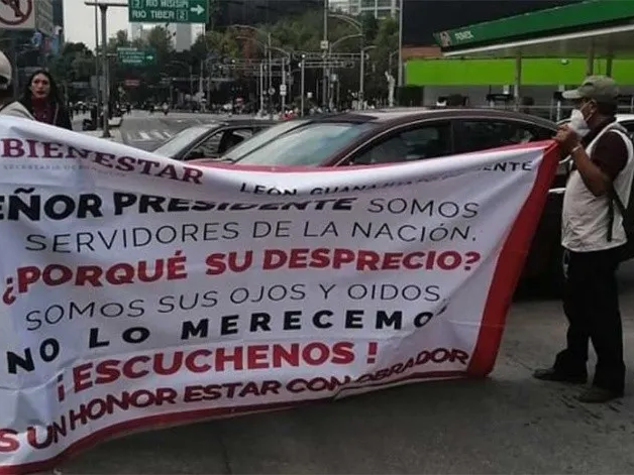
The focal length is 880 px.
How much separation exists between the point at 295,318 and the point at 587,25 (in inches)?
1018

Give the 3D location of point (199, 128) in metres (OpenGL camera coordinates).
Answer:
(-1.50, 1.39, -11.22)

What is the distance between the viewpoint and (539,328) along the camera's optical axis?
6604 mm

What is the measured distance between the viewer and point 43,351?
12.4ft

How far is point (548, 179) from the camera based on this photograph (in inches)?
188

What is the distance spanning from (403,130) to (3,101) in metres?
2.91

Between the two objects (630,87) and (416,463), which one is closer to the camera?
(416,463)

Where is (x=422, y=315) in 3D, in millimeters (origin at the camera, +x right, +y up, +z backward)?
(556, -409, -4620)

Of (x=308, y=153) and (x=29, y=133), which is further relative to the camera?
(x=308, y=153)

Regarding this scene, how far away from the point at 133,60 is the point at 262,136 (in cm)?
5418

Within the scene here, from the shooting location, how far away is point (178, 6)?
29677 millimetres

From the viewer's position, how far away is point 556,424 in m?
4.58

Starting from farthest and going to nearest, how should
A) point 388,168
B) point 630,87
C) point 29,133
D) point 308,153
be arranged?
point 630,87
point 308,153
point 388,168
point 29,133

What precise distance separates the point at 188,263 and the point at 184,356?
448 mm

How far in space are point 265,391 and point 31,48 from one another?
92.0 feet

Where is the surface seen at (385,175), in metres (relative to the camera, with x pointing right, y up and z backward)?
(0.34, 0.31, -4.39)

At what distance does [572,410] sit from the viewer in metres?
4.76

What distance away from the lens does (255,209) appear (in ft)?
13.7

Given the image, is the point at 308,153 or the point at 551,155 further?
the point at 308,153

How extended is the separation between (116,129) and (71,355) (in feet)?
160

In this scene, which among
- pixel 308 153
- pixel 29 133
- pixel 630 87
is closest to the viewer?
pixel 29 133

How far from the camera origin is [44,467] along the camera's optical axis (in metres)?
3.79

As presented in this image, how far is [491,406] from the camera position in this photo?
4.80m
